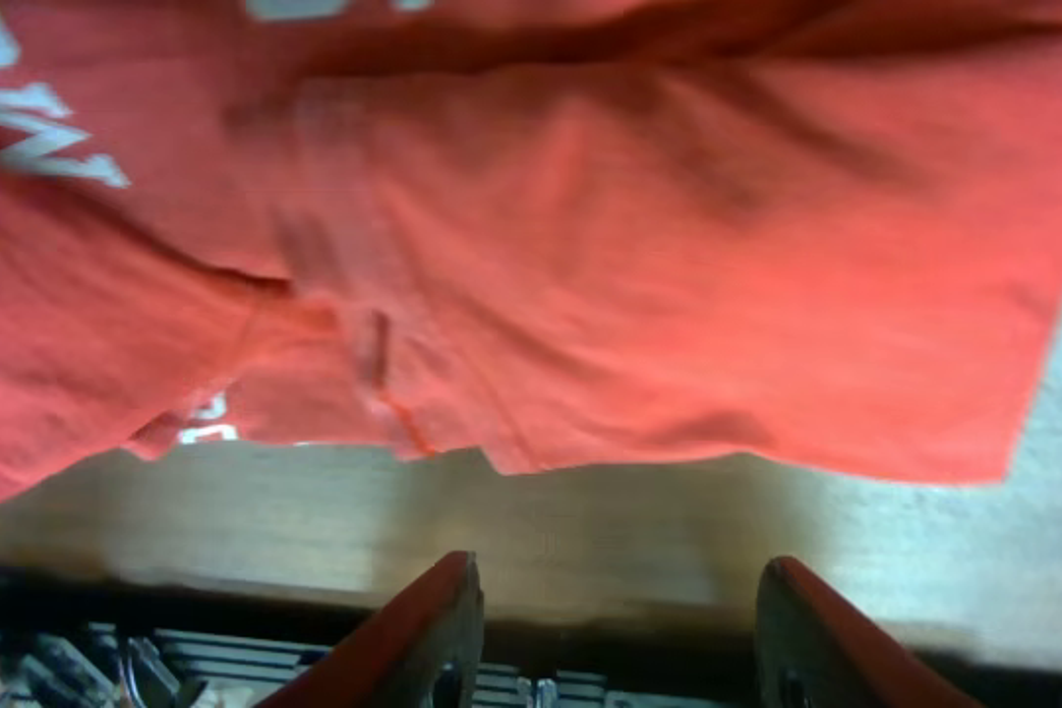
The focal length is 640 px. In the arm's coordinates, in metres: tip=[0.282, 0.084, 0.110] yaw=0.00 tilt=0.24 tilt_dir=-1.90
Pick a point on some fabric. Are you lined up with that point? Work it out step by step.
Fabric: pixel (620, 229)
Spot straight below the gripper: (645, 289)
Gap right in the image ≈ -0.006 m
Gap up in the image ≈ 0.017 m
Image right, in the arm's axes = (cos(yaw), sin(yaw)) = (cos(0.00), sin(0.00)) = (1.000, 0.000)
Image up, in the arm's axes = (-sin(yaw), cos(yaw)) = (0.000, 1.000)
Move = gap right * image right + gap up * image up = -0.006 * (1.000, 0.000) + 0.017 * (0.000, 1.000) = (-0.006, 0.017) m
Goal = tip + move = (0.282, 0.084) + (-0.006, 0.017) = (0.276, 0.101) m
Distance to move = sqrt((-0.006)^2 + 0.017^2) = 0.018 m
Lined up (within 0.02 m)? 0.018 < 0.02, so yes
